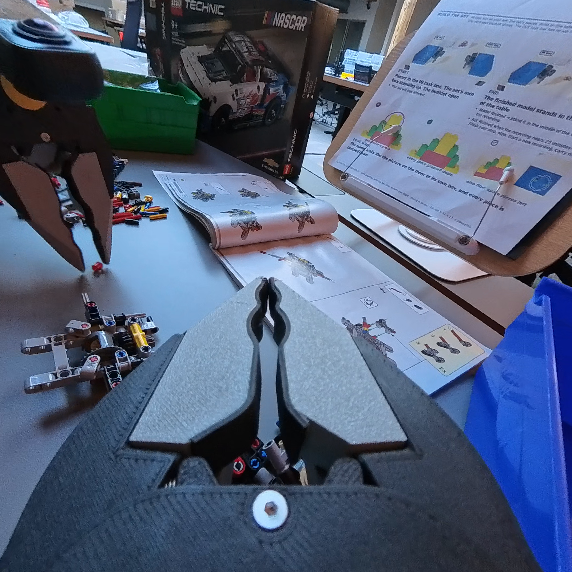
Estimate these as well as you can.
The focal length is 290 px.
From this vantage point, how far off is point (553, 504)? 3.8 inches
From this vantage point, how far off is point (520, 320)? 9.5 inches
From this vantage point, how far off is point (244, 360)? 3.3 inches
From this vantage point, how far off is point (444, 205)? 15.1 inches
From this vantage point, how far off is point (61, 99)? 6.4 inches
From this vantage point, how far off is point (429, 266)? 17.5 inches
